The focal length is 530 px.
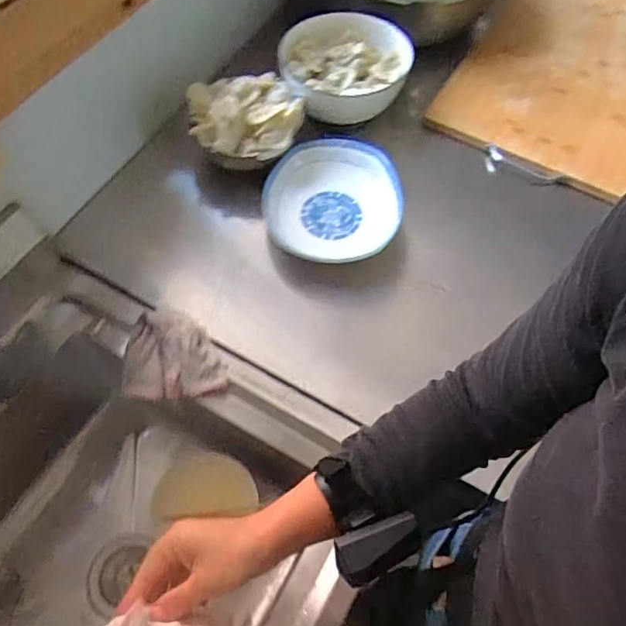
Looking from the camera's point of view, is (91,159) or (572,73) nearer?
(91,159)

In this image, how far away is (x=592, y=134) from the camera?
941 millimetres

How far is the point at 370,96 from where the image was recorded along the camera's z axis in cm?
82.9

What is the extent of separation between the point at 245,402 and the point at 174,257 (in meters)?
0.449

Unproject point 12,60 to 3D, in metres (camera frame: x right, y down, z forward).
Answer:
(-0.328, -0.275, 0.568)

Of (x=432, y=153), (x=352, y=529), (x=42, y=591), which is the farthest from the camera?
(x=432, y=153)

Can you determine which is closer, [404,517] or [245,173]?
[404,517]

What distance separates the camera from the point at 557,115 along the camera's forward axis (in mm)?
959

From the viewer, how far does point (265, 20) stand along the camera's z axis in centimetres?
97.8

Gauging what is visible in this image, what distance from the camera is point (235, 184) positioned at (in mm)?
852

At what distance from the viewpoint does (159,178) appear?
907mm

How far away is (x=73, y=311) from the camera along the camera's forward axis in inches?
29.02

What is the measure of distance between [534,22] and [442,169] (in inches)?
17.28

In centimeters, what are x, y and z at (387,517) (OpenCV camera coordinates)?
(5.8, 16.1, 41.6)

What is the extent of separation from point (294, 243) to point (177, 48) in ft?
1.752

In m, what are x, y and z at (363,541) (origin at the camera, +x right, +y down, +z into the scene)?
(0.038, 0.175, 0.401)

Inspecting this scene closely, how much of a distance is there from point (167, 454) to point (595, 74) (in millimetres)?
1010

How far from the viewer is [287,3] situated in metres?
0.947

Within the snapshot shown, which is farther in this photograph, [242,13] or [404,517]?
[242,13]

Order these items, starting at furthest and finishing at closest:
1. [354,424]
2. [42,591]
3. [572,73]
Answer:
[572,73]
[42,591]
[354,424]

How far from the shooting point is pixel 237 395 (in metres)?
0.674

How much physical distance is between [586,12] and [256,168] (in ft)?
2.665

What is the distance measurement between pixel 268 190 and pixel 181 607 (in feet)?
1.892
